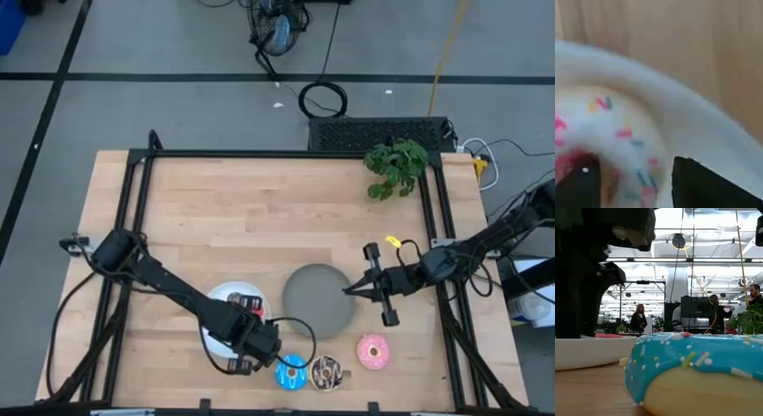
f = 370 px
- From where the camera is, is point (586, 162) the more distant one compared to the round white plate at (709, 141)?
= No.
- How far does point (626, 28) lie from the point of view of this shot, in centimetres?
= 12.0
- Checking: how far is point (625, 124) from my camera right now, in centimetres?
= 10.7
